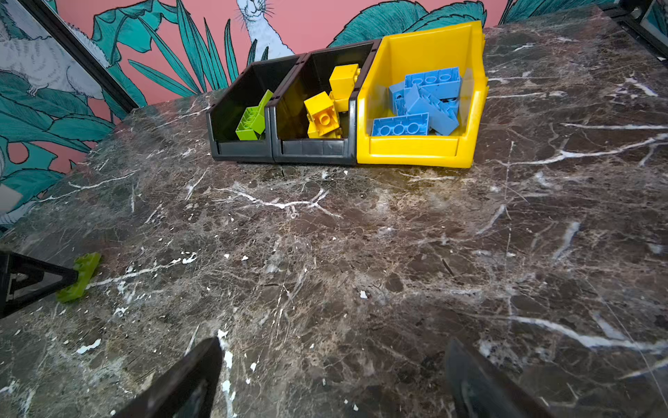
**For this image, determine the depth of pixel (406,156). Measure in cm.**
It's roughly 25.4 centimetres from the lens.

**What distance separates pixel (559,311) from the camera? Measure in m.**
Around 0.171 metres.

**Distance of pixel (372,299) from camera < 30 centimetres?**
yes

